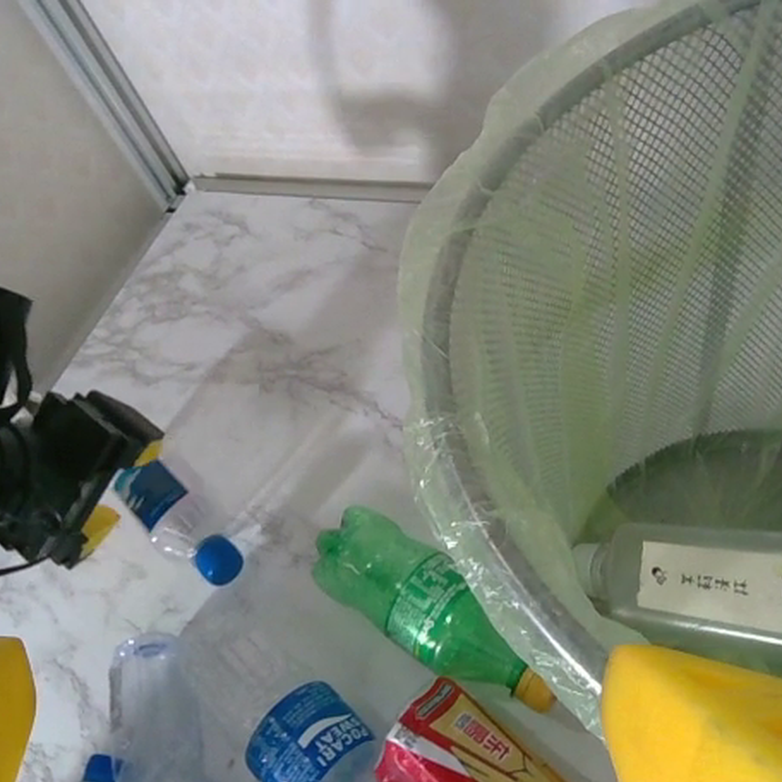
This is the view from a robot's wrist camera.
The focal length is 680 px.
(1) If I tell someone standing where the camera is to look right of the pale bottle at column 726, row 592 to find the snack package, is that correct advice?
A. no
B. yes
Solution: A
(2) Which direction, right or left, would the pale bottle at column 726, row 592 need to go to end up on the other side of the snack package as seen by the camera?
A. left
B. right
Solution: A
(3) If the items were listed from top to bottom as they appear in the image, would the pale bottle at column 726, row 592 come after the snack package?
A. yes
B. no
Solution: B
